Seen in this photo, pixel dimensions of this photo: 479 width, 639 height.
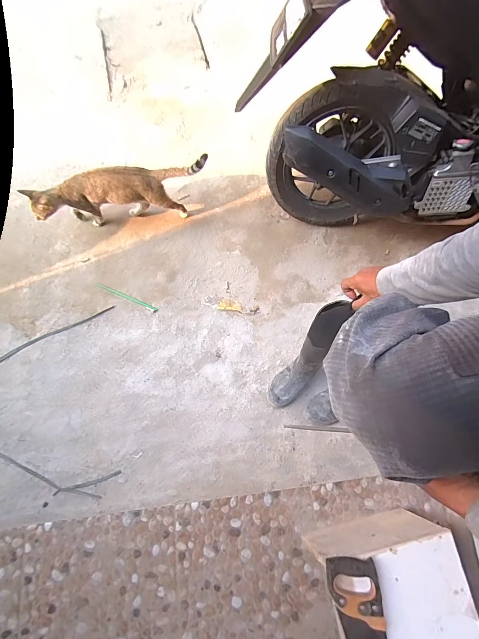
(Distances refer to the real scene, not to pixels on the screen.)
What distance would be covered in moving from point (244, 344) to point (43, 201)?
84.3 centimetres

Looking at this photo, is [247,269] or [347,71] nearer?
[347,71]

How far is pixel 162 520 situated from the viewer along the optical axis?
864 millimetres

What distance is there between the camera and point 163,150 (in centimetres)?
146.2

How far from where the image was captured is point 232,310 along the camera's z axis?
3.915 ft

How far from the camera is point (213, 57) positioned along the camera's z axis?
1.636 meters

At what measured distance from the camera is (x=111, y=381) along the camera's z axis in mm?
1064

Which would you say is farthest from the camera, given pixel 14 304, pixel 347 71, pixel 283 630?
pixel 14 304

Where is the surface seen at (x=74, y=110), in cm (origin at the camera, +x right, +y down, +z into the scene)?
(-76.2, -96.7, 144.9)

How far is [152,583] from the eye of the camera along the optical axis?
821mm

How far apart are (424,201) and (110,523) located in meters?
1.437

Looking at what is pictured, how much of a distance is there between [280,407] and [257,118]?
1259 mm

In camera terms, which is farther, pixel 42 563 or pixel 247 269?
pixel 247 269

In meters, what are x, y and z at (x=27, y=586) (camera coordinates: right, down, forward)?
(-0.570, 0.718, 0.810)

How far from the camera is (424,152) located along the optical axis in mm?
989

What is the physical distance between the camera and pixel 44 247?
4.129 feet

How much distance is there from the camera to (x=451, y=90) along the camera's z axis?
1.082 m

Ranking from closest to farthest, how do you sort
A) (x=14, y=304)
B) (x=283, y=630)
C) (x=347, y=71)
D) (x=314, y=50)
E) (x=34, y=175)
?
(x=283, y=630) → (x=347, y=71) → (x=314, y=50) → (x=14, y=304) → (x=34, y=175)

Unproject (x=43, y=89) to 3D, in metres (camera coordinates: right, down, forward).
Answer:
(-0.915, -1.073, 1.469)

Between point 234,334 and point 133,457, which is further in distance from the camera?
point 234,334

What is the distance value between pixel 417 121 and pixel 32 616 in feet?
5.700

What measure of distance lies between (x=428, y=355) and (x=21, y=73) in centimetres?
226.7

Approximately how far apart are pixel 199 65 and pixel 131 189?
100.5 centimetres
